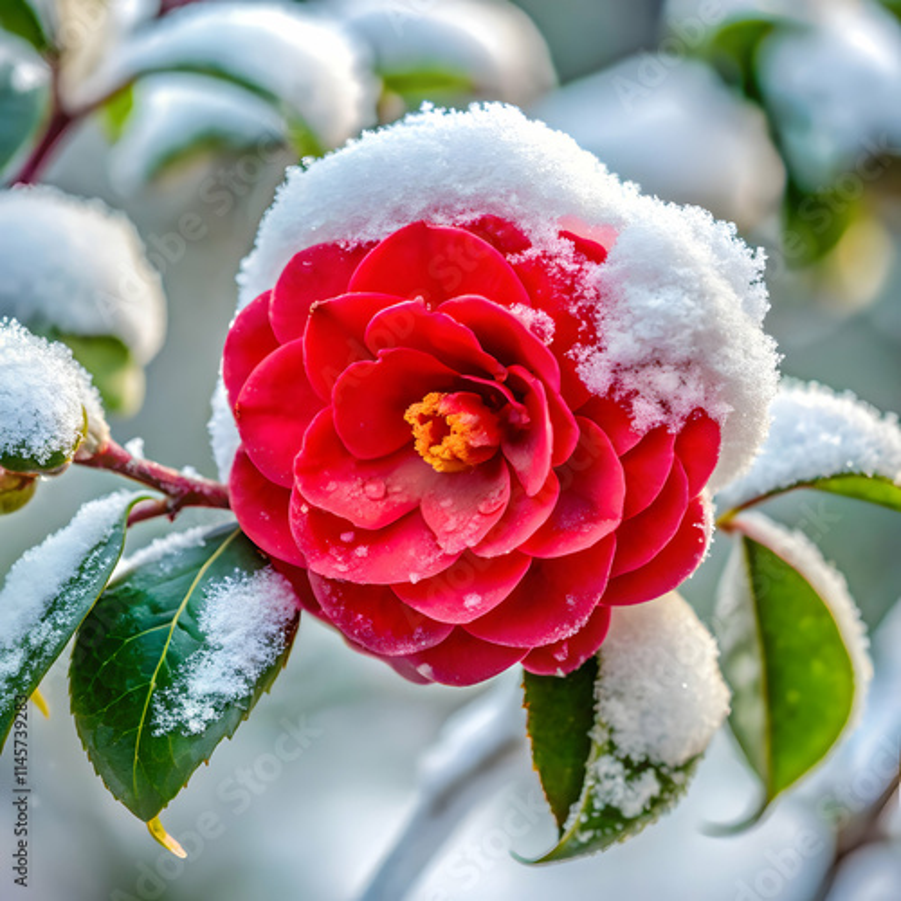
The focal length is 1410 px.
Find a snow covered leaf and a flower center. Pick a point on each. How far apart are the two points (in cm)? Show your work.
Snow covered leaf: pixel (175, 660), depth ≈ 20.8 cm
Flower center: pixel (453, 431), depth ≈ 20.2 cm
Gap across the image ≈ 5.3 cm
Depth gap = 20.8 - 20.2 = 0.6 cm
Total distance = √(gap across the image² + depth gap²) = √(5.3² + 0.6²) = 5.3 cm
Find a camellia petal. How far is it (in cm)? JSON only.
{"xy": [438, 267], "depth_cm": 19.9}
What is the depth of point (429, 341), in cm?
20.0
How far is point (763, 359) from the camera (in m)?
0.199
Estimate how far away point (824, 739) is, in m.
0.266
